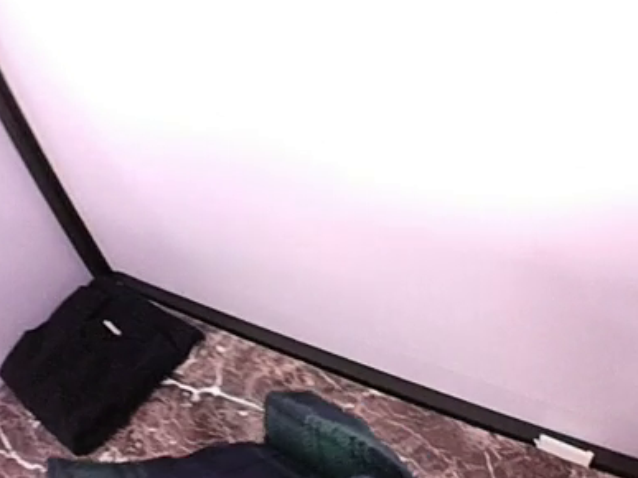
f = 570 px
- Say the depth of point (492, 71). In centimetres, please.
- 35 centimetres
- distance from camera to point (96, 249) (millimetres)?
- 940 millimetres
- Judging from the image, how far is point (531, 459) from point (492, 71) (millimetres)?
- 387 millimetres
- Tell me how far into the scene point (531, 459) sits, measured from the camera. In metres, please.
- 0.52 metres
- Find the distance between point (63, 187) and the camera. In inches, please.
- 34 inches
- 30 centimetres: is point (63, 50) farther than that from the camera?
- yes
